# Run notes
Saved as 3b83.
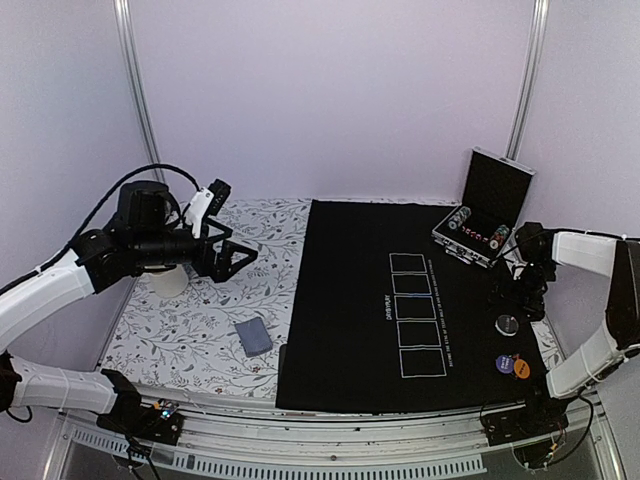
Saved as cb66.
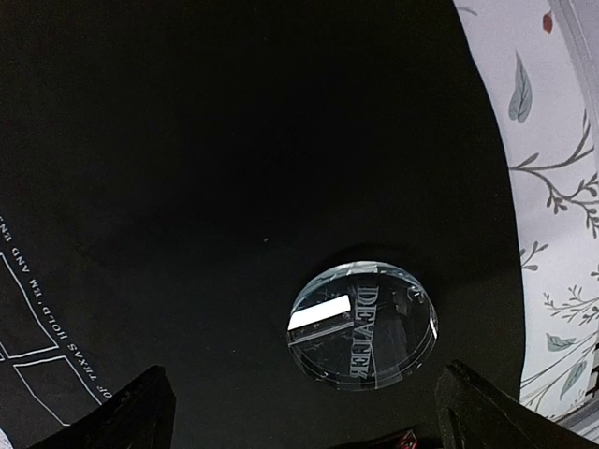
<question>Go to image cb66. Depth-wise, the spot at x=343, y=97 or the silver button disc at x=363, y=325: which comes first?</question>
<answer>the spot at x=343, y=97</answer>
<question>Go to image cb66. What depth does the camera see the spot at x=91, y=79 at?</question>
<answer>3.9 inches</answer>
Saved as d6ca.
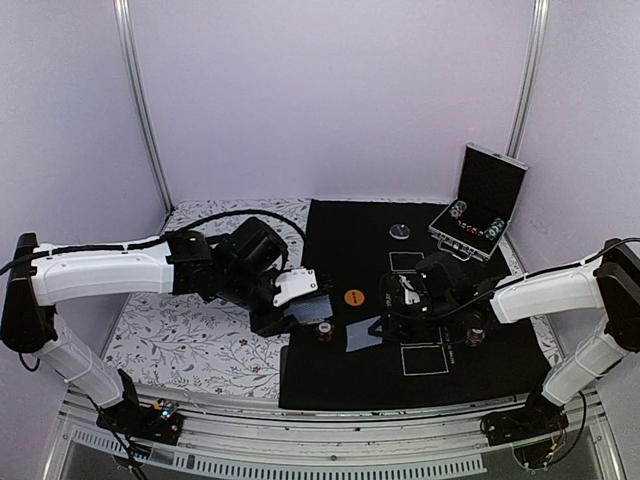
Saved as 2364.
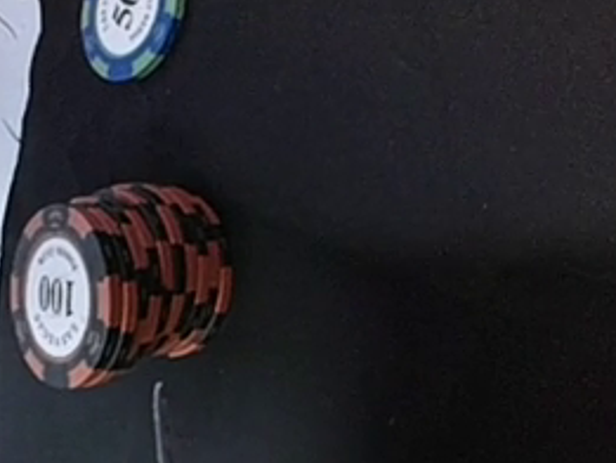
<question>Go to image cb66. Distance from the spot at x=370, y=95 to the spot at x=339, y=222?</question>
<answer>1.7 inches</answer>
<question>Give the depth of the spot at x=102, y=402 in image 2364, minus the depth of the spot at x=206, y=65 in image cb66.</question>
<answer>4.2 inches</answer>
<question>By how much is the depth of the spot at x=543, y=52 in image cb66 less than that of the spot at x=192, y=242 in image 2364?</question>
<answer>3.3 inches</answer>
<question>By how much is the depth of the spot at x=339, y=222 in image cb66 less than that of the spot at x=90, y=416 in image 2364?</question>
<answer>3.8 inches</answer>
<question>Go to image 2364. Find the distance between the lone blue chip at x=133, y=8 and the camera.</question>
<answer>7.8 inches</answer>
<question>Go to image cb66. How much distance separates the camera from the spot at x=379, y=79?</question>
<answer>3.7 inches</answer>
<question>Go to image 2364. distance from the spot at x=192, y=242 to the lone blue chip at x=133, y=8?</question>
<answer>2.7 inches</answer>
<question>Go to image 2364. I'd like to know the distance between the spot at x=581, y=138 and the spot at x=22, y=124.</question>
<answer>6.6 inches</answer>
